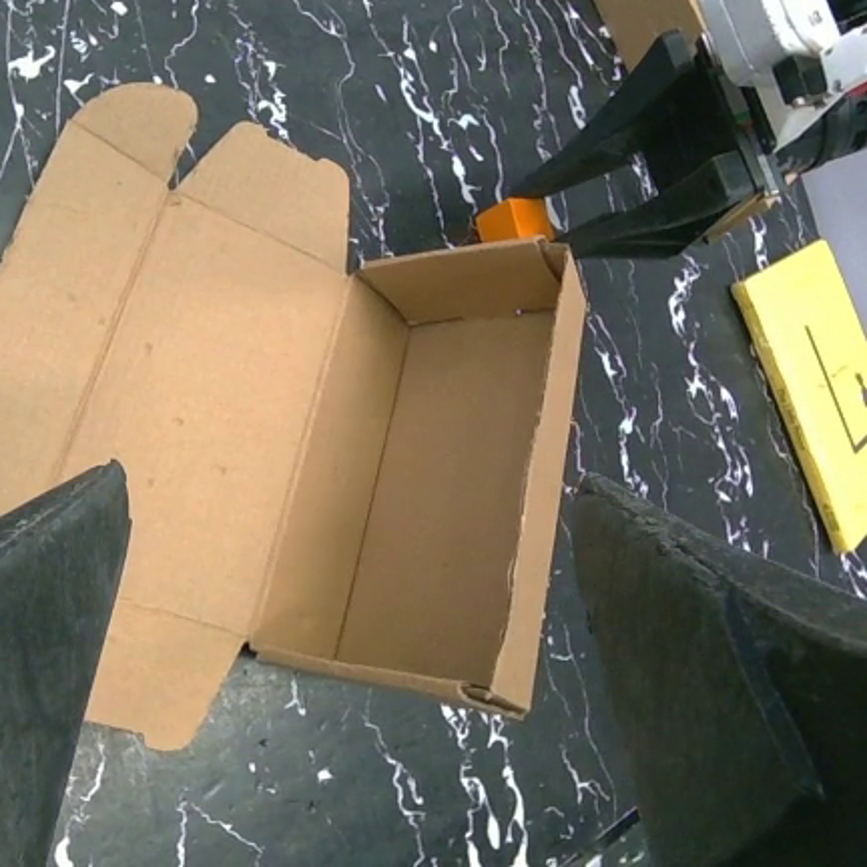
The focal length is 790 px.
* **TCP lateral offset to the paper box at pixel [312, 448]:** left: 18 mm
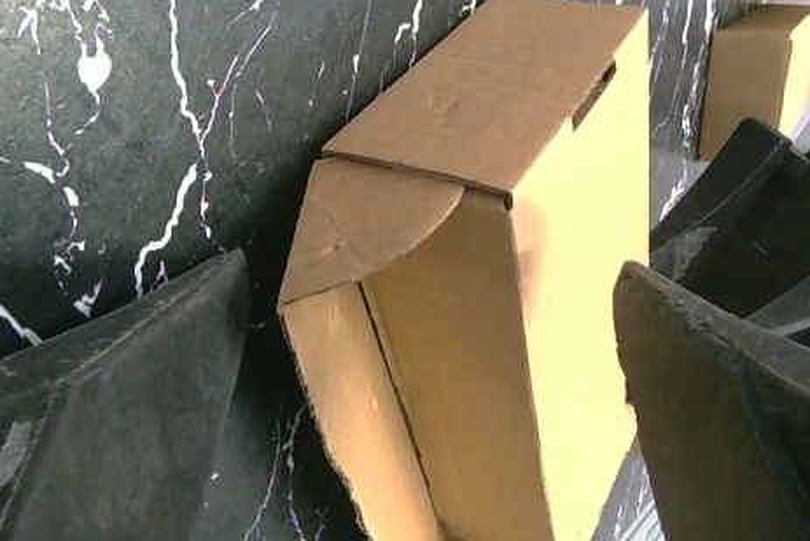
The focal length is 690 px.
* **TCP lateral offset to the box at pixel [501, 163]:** right: 16 mm
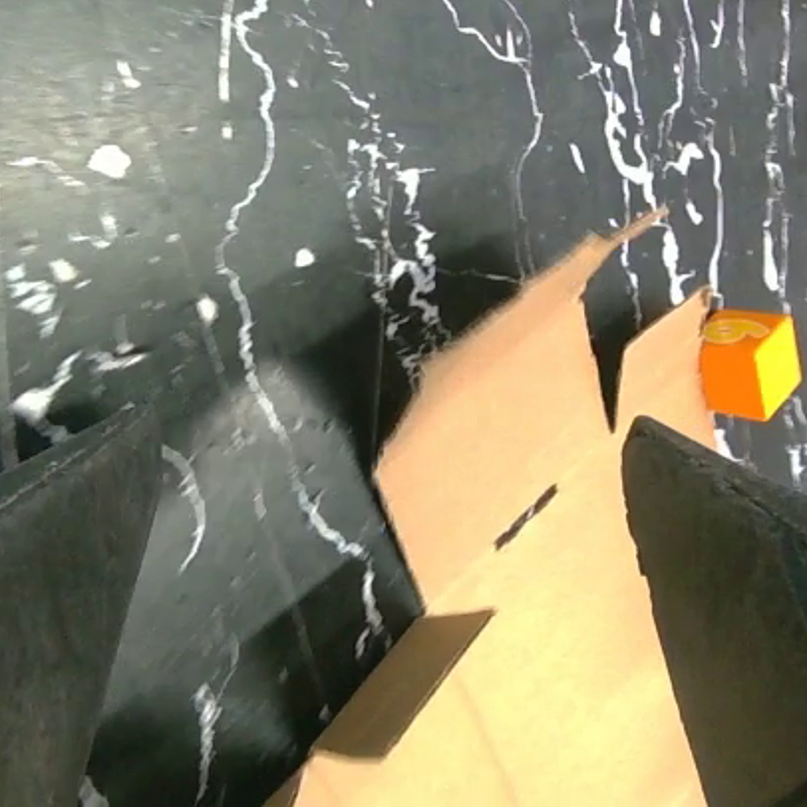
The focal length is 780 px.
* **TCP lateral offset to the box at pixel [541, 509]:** right: 47 mm
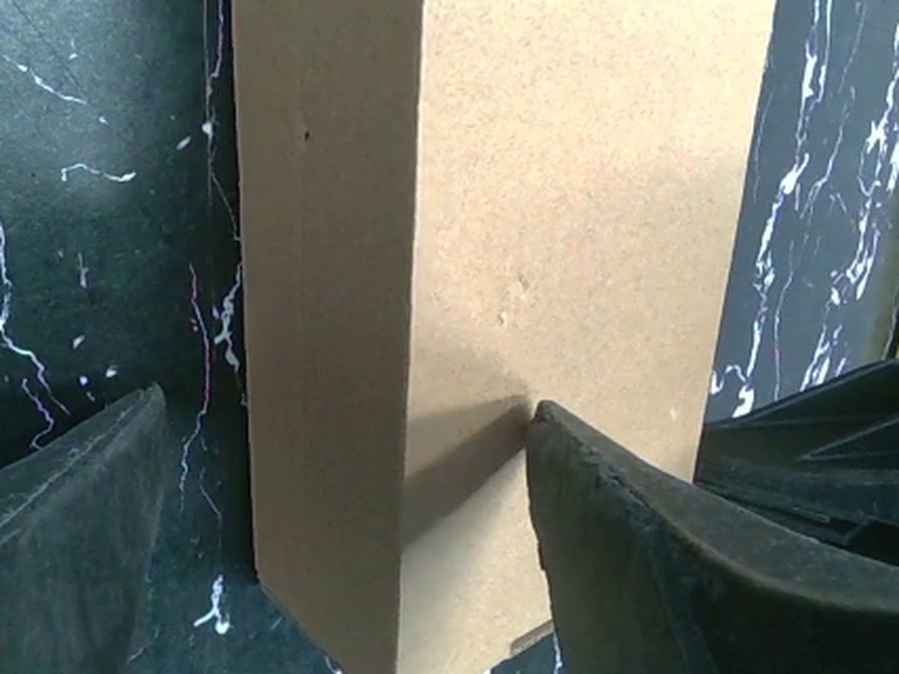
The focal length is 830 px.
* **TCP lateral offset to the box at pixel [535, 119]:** right: 30 mm
